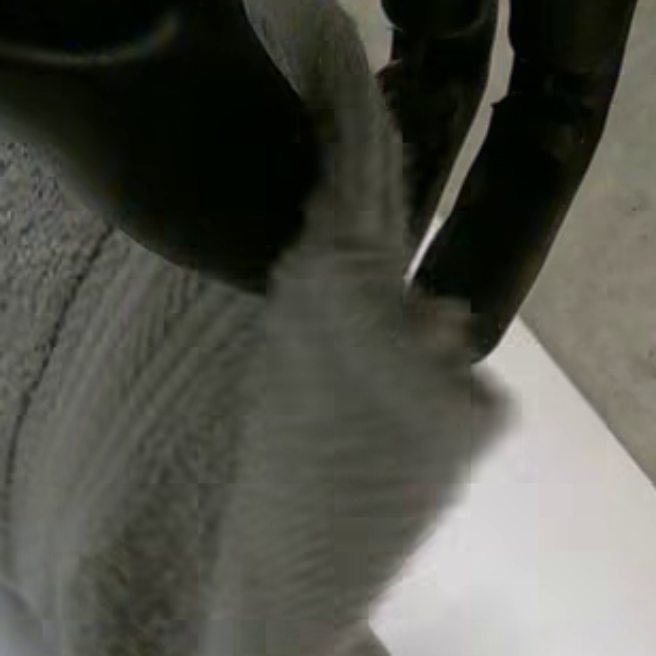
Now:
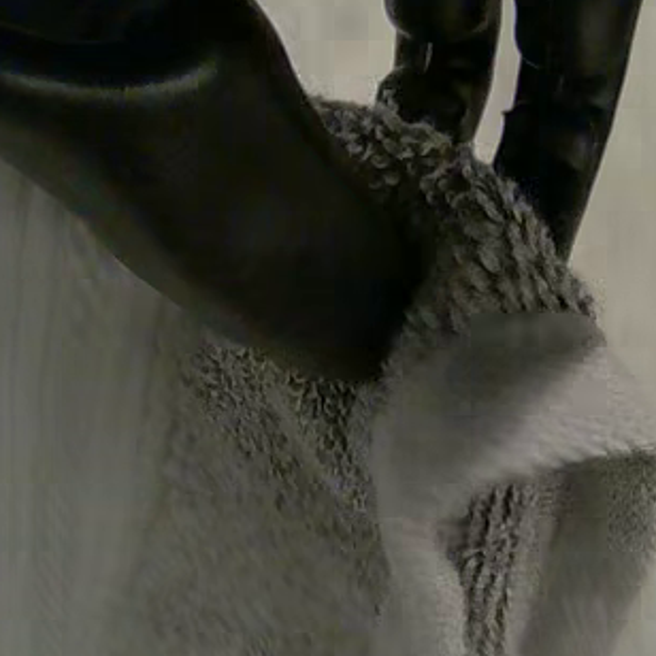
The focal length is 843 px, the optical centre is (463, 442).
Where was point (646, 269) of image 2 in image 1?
out of view
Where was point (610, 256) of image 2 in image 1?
out of view
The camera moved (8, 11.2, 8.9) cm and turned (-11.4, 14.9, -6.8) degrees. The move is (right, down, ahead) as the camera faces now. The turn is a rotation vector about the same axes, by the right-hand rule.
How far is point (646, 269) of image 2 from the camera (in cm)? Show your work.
In image 1: out of view, so can't triangulate
Estimated depth: about 61.9 cm
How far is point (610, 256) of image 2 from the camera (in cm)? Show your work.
In image 1: out of view, so can't triangulate
Estimated depth: about 62.4 cm
